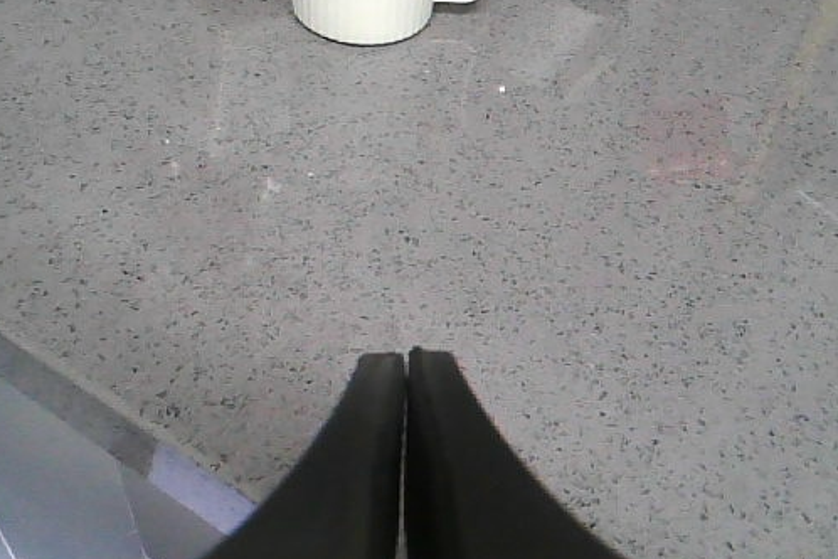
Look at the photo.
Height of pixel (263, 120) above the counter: 0.0 inches
